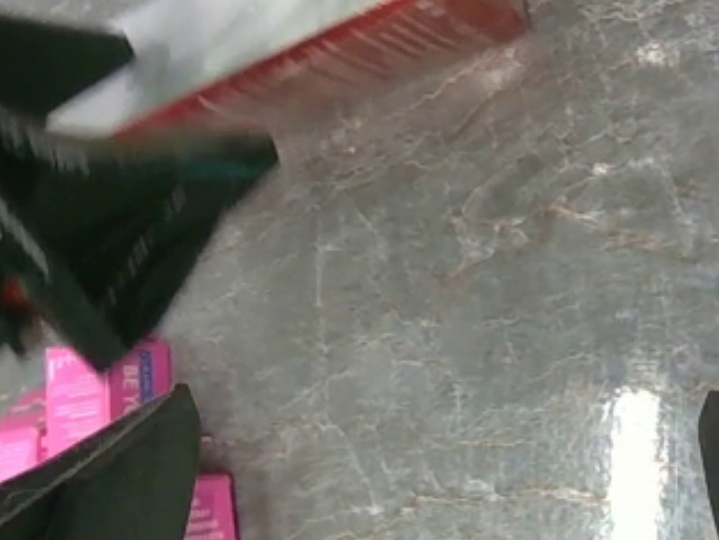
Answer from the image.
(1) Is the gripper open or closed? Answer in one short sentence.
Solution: The gripper is open.
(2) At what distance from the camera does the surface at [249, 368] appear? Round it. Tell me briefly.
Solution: 0.35 m from the camera.
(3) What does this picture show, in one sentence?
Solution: A wrist-camera view of a grey marbled surface with pink boxes at the lower left, a blurry black package above them and a red and white box at the top, with dark gripper fingers at the edges.
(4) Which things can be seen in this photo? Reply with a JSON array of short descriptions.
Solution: ["grey marbled surface", "pink boxes", "blurry black package", "red and white box", "dark gripper fingers"]
